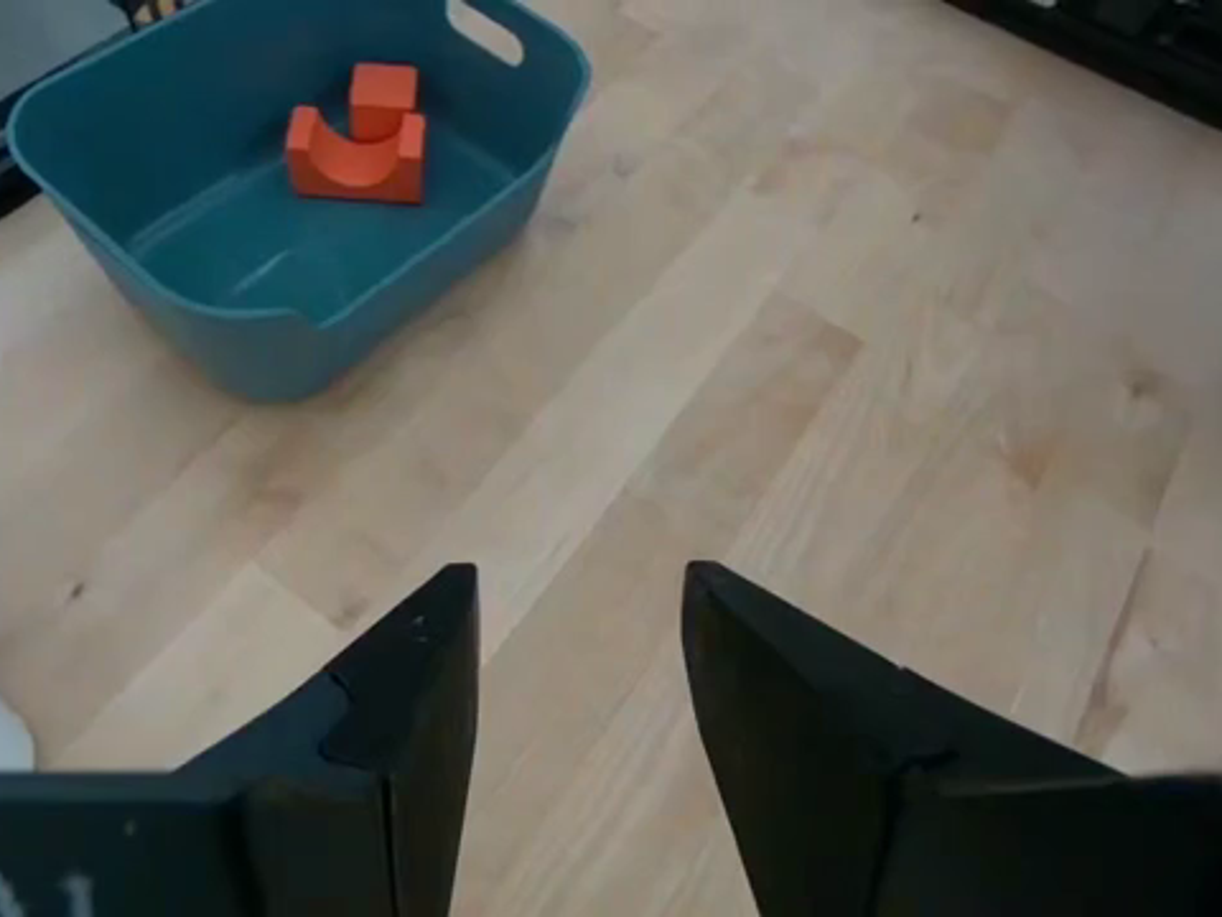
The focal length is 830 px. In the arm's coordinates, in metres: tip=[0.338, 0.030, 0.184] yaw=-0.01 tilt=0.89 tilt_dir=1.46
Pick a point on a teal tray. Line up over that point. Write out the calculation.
Teal tray: at (288, 332)
Spot straight below the gripper: (461, 813)
Offset right in the image ≈ -0.068 m
Offset up in the image ≈ 0.144 m
Image right, in the arm's axes = (cos(yaw), sin(yaw)) = (cos(-0.01), sin(-0.01)) = (1.000, -0.010)
Image up, in the arm's axes = (-sin(yaw), cos(yaw)) = (0.010, 1.000)
Move = offset right × image right + offset up × image up = -0.068 × (1.000, -0.010) + 0.144 × (0.010, 1.000) = (-0.067, 0.145) m
New position = tip + move = (0.338, 0.030) + (-0.067, 0.145) = (0.271, 0.175) m
Length of the move = √((-0.067)² + 0.145²) = 0.160 m
Lined up before moving (within 0.02 m)? 0.160 ≥ 0.02, so no
